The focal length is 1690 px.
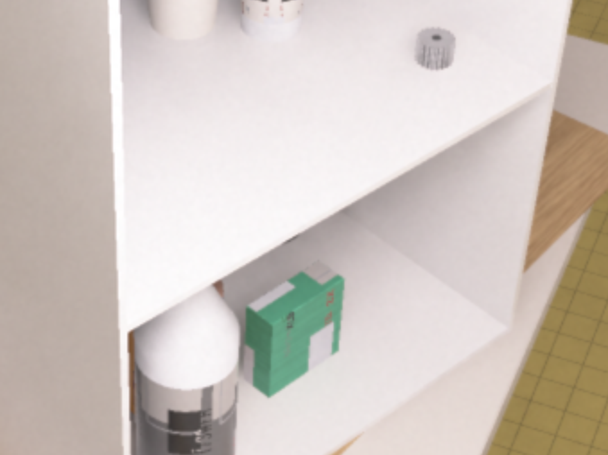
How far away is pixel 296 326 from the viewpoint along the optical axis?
48.72 inches

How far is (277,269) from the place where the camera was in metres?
1.37

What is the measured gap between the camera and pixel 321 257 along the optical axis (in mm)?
1387

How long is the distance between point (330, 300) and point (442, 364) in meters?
0.11

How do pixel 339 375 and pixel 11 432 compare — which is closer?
pixel 11 432

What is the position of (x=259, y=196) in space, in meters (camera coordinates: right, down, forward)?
(-0.028, -0.020, 1.066)

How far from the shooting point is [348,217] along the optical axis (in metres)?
1.43

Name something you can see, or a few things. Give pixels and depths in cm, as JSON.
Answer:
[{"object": "gear", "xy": [434, 49], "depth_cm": 117.0}, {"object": "box", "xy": [293, 328], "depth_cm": 123.5}]

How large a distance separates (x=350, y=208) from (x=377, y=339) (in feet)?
0.49

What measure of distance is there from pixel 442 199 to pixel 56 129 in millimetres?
474

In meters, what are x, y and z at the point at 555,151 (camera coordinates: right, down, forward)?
(0.227, -0.069, 1.523)

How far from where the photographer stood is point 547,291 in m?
1.38

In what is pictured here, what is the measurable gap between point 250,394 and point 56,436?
0.673ft

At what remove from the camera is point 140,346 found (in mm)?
1087

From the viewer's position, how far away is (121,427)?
1020 millimetres

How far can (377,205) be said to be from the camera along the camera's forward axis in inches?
54.79
